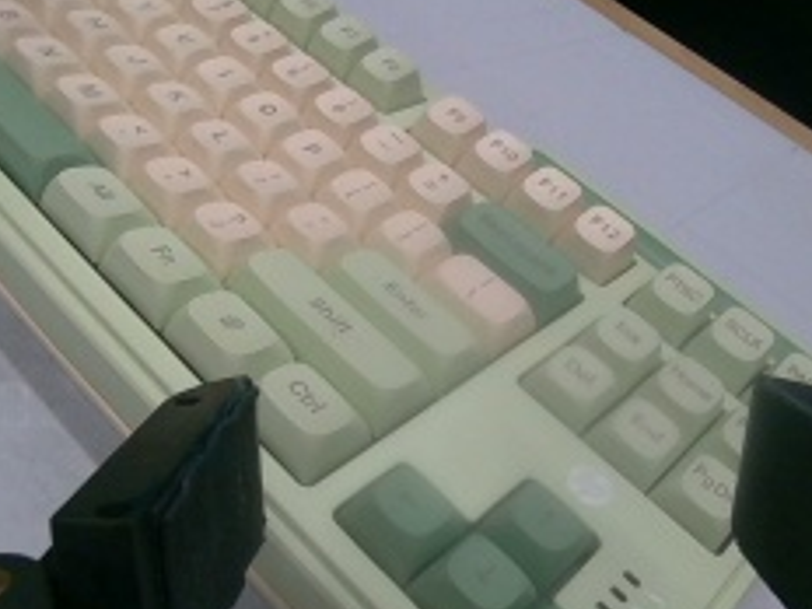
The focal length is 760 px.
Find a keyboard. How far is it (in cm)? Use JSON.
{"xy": [236, 204], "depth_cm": 17.8}
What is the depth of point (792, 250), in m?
0.320
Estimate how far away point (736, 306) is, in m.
0.217
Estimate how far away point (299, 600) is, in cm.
14.0
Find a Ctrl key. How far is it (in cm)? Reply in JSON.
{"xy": [313, 432], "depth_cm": 14.4}
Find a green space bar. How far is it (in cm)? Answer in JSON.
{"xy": [26, 138], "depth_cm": 17.3}
